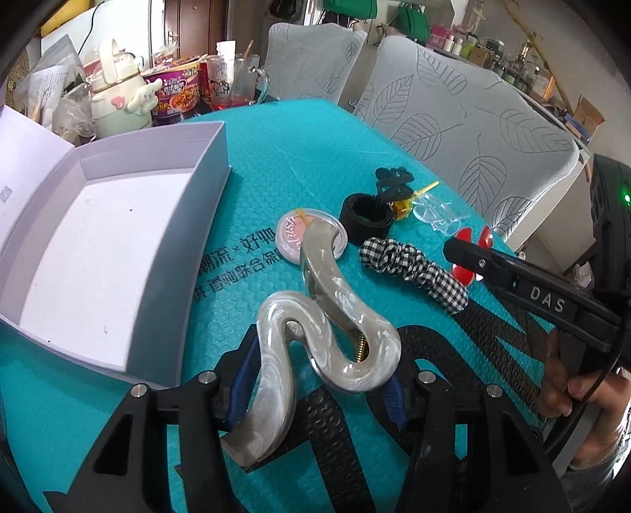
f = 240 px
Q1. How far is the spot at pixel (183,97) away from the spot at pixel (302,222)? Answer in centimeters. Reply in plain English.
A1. The direct distance between the spot at pixel (183,97) and the spot at pixel (302,222) works out to 39.7 centimetres.

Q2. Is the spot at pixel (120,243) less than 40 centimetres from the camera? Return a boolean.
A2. True

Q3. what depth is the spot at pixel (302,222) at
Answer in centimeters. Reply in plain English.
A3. The camera's distance to the spot at pixel (302,222) comes out to 18.7 centimetres.

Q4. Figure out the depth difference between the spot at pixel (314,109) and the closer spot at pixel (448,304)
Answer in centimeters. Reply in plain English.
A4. Along the optical axis, the spot at pixel (314,109) is offset behind the spot at pixel (448,304) by 16.5 centimetres.

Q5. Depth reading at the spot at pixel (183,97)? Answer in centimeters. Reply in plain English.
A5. The camera depth at the spot at pixel (183,97) is 32.5 centimetres.

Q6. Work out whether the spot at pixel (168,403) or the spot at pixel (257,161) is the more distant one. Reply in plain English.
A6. Depth comparison of the spot at pixel (168,403) and the spot at pixel (257,161): the farther is the spot at pixel (257,161).

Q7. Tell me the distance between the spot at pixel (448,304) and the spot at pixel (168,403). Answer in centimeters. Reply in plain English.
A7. The spot at pixel (168,403) lies at a distance from the spot at pixel (448,304) of about 18.4 centimetres.

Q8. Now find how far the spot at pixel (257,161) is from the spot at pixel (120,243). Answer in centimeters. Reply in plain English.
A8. distance from the spot at pixel (120,243) to the spot at pixel (257,161) is roughly 16.8 centimetres

